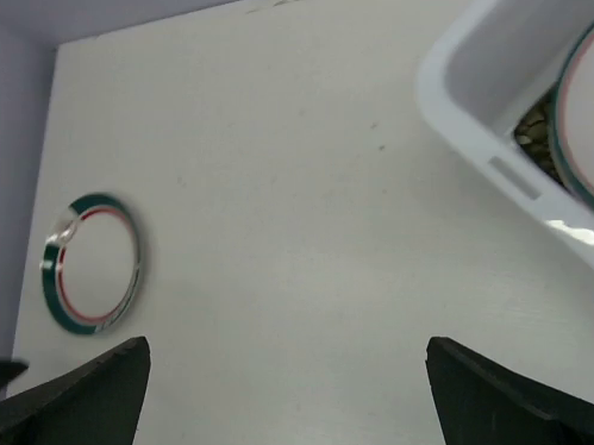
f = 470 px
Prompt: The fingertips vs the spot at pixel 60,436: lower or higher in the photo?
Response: higher

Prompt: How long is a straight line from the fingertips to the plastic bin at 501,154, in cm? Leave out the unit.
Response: 22.1

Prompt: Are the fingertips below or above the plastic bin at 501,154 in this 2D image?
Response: below

